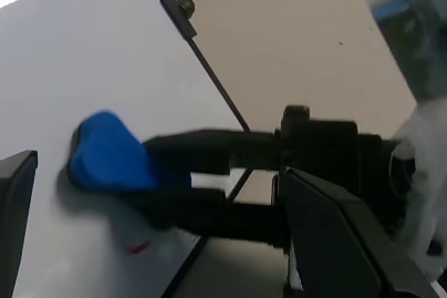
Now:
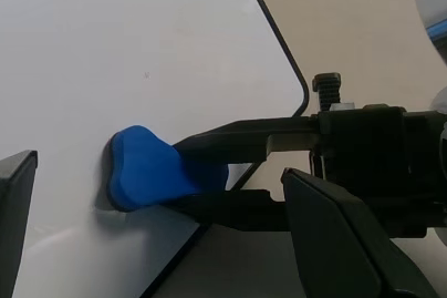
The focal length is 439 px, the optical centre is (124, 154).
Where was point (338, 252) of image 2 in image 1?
on the gripper
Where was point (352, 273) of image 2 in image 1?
on the gripper
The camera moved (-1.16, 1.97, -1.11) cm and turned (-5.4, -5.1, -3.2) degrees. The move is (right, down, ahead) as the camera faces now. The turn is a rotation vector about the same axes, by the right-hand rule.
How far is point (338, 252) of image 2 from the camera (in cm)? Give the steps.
In image 1: it moves with the camera, so can't triangulate
Depth: about 9.4 cm
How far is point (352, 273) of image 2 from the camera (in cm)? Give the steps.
In image 1: it moves with the camera, so can't triangulate
Depth: about 8.8 cm
